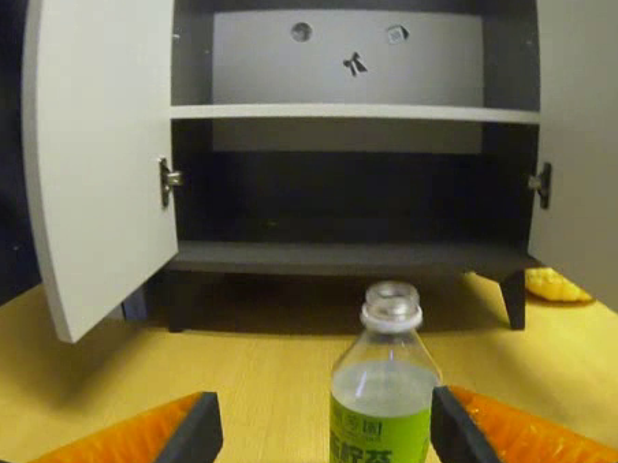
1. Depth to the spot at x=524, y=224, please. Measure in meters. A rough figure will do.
The camera is 0.54 meters from the spot at x=524, y=224.
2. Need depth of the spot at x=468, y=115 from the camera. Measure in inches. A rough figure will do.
Around 18 inches.
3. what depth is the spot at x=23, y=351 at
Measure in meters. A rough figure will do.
Its depth is about 0.48 meters.
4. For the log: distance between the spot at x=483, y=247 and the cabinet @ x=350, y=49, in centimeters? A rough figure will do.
roughly 44 centimeters
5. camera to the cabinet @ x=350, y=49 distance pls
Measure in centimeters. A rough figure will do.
The cabinet @ x=350, y=49 sits about 69 centimeters away.
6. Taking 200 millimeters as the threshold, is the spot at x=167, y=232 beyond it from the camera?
yep
